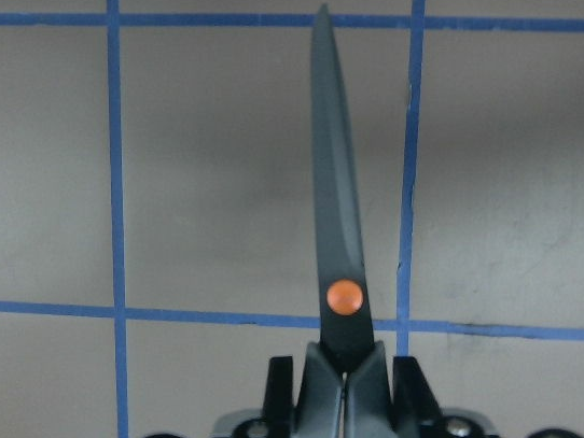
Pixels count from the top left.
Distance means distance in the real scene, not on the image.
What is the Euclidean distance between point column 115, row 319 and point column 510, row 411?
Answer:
34.6 centimeters
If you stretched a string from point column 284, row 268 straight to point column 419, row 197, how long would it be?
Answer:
12.5 centimeters
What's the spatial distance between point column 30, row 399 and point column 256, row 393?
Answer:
20.6 centimeters
